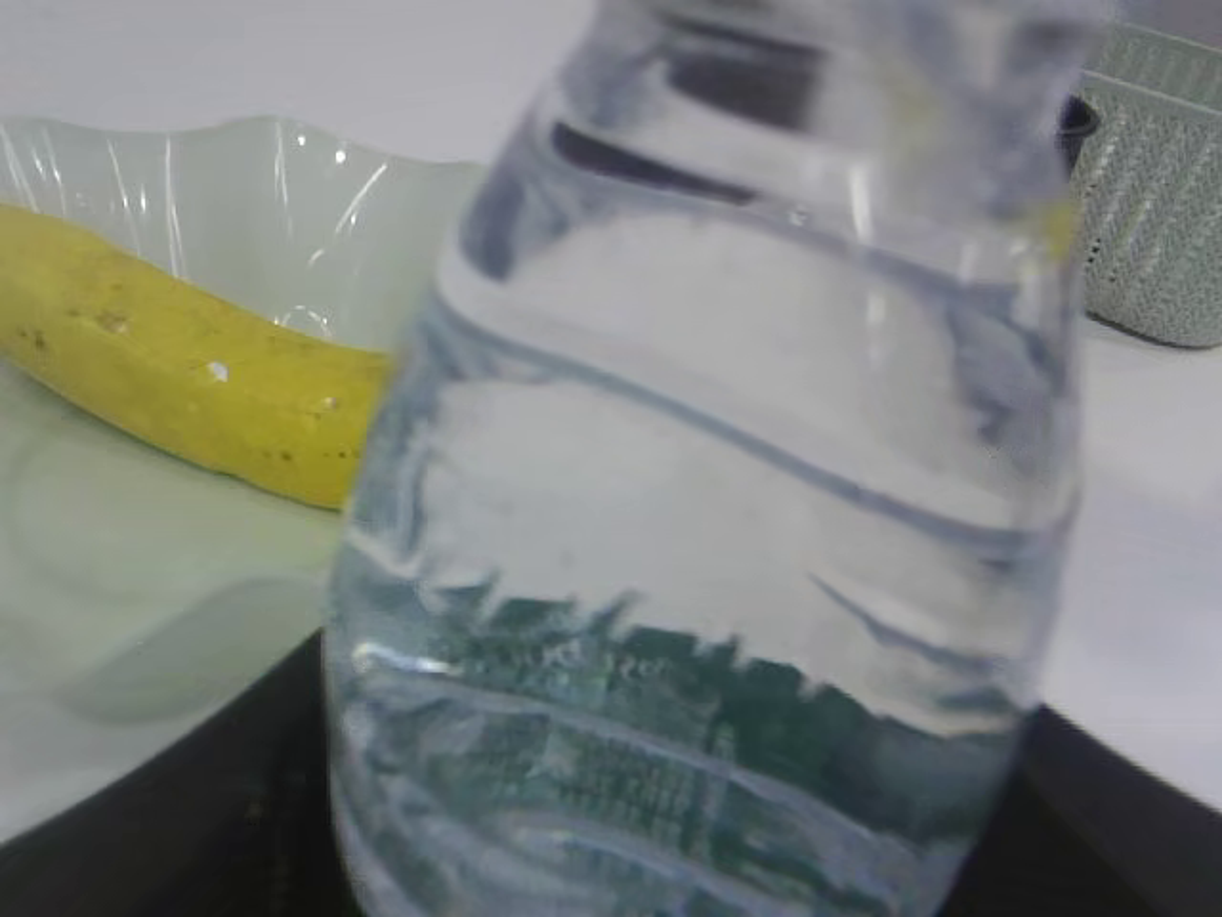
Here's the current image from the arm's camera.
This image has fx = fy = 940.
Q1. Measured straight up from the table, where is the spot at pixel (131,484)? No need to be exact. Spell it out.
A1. Zero centimetres.

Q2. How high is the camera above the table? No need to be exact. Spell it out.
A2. Sixteen centimetres.

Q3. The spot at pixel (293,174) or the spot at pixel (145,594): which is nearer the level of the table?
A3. The spot at pixel (145,594).

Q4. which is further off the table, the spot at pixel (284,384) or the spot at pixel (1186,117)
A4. The spot at pixel (1186,117).

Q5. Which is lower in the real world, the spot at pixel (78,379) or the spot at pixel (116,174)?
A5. The spot at pixel (78,379).

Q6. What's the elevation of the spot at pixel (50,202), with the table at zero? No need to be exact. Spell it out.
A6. Four centimetres.

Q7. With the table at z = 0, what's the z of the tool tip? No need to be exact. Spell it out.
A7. Seven centimetres.

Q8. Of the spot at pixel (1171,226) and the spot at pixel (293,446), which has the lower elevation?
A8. The spot at pixel (293,446).

